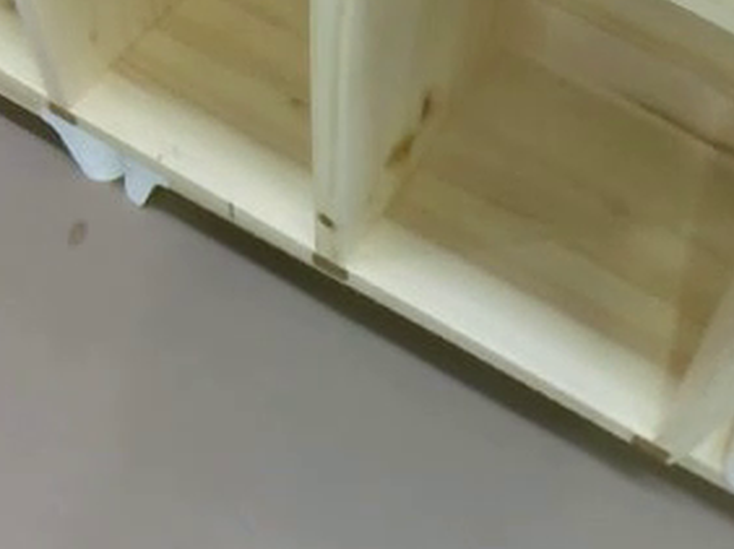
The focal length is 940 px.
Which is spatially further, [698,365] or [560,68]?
[560,68]

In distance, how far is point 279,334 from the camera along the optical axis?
1.781 feet

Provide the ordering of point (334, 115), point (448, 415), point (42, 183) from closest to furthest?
point (334, 115) < point (448, 415) < point (42, 183)

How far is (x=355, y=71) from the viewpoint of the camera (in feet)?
1.183

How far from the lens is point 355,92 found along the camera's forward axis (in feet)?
1.216

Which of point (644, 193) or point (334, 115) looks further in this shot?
point (644, 193)

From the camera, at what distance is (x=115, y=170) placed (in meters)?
0.581

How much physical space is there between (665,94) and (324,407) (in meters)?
0.264

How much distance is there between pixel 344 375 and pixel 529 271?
0.122 m

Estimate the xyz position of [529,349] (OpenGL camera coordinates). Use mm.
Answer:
(82, -38, -470)

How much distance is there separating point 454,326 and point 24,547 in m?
0.263

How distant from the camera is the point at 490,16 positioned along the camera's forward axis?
498 mm

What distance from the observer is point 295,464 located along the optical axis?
50.7cm

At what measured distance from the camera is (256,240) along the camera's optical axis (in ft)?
1.871

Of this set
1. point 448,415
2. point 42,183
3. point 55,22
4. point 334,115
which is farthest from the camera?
point 42,183

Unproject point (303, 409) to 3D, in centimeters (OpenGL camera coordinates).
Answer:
(-3.6, -7.5, -52.2)

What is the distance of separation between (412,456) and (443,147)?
17.3cm

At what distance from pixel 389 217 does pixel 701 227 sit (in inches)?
6.92

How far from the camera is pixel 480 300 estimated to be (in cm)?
48.2

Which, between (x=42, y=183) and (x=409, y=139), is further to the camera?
(x=42, y=183)

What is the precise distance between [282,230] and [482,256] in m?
0.107

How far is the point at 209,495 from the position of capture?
497 millimetres

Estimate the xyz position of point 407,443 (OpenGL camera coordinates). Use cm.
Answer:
(2.1, -9.3, -51.5)
